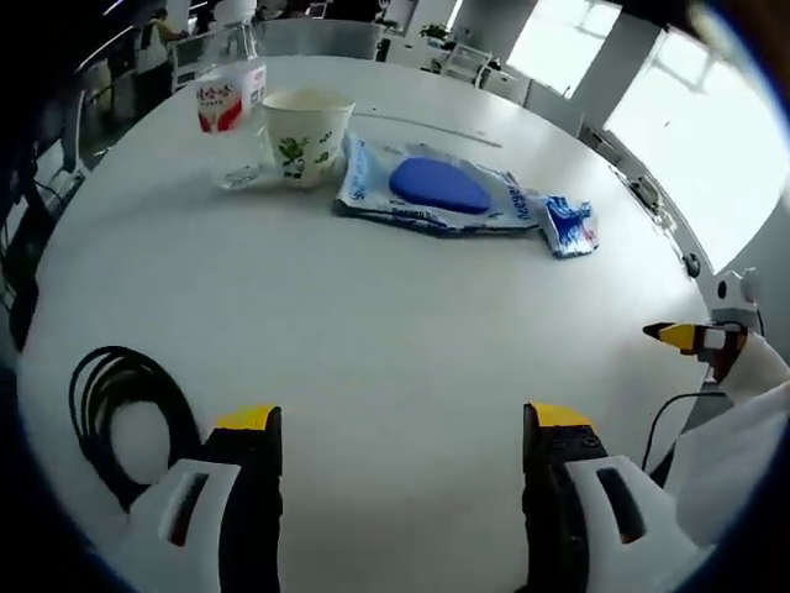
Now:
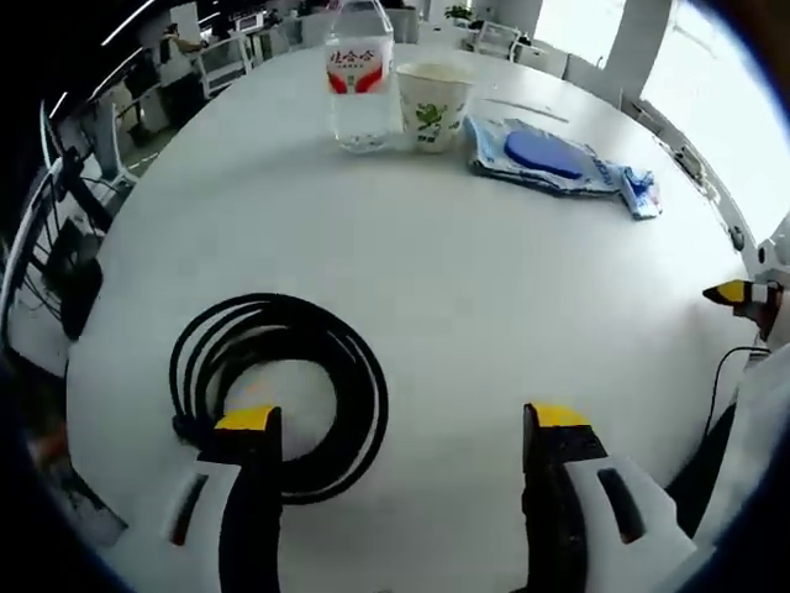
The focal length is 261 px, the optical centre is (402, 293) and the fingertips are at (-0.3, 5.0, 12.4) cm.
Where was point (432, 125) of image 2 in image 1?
[295, 160]
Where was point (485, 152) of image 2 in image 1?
[355, 188]
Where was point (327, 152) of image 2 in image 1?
[207, 187]
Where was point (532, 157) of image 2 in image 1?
[420, 191]
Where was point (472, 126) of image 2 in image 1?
[351, 156]
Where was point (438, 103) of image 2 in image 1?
[298, 136]
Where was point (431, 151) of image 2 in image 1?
[299, 187]
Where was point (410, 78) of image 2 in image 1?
[272, 110]
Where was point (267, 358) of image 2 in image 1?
[128, 399]
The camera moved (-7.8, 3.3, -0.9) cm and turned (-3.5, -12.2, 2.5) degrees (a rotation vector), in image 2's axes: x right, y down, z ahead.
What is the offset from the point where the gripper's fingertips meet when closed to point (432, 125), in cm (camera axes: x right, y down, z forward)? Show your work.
Same point in image 1: (295, 160)
Lens distortion: too large to triangulate
Depth by eye ≈ 19.4 cm
Right of the camera ≈ 2.7 cm
Down from the camera ≈ -14.8 cm
Offset = (right, down, depth) − fingertips = (2.7, -14.8, 19.4) − (-0.3, 5.0, 12.4) = (3.0, -19.8, 7.0) cm
Would the fingertips close on that exact spot? no
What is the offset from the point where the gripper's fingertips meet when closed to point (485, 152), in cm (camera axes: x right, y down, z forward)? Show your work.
Same point in image 1: (355, 188)
Lens distortion: too large to triangulate
Depth by eye ≈ 21.7 cm
Right of the camera ≈ 8.1 cm
Down from the camera ≈ -13.6 cm
Offset = (right, down, depth) − fingertips = (8.1, -13.6, 21.7) − (-0.3, 5.0, 12.4) = (8.4, -18.6, 9.3) cm
Would the fingertips close on that exact spot? no
